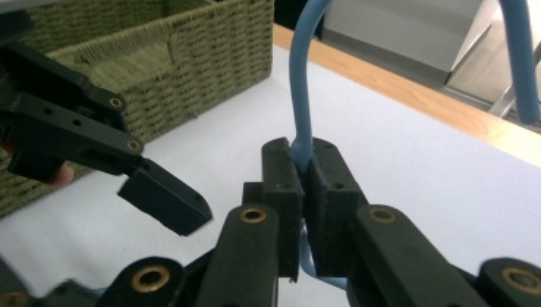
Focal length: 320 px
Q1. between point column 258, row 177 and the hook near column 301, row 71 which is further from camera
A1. Point column 258, row 177 is the farther one.

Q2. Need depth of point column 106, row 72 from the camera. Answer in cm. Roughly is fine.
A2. Somewhere near 30cm.

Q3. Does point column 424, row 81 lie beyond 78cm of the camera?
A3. yes

